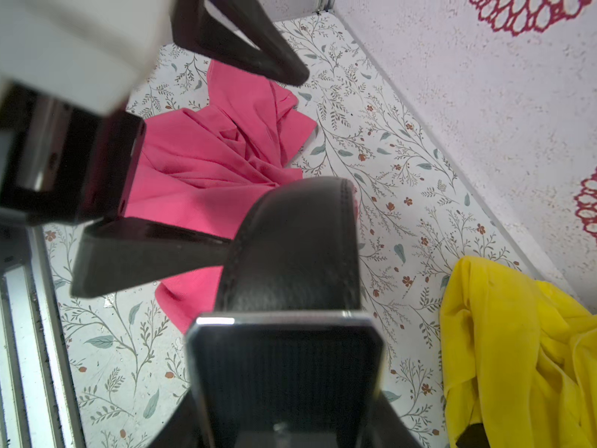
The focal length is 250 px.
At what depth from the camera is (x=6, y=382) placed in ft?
0.929

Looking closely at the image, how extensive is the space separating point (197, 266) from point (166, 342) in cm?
27.8

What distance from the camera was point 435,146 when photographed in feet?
1.817

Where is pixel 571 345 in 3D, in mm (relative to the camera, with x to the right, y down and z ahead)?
(342, 143, 338)

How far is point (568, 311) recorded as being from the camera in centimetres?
40.8

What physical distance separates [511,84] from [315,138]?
0.337 m

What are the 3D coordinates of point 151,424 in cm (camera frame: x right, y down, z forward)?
(-18.0, 22.7, 29.9)

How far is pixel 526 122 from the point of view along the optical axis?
0.446 meters

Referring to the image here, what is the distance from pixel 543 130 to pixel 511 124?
4.6cm

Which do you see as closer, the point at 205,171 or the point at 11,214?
the point at 11,214

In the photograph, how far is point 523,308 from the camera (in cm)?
38.0

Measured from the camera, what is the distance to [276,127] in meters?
0.467

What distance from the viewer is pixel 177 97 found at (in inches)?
18.53

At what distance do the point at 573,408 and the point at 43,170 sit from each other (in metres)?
0.480

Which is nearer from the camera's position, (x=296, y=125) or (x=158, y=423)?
(x=158, y=423)

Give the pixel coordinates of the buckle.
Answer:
[284,368]

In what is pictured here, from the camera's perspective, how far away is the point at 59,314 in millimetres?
316

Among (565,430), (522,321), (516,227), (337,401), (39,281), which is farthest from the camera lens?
(516,227)
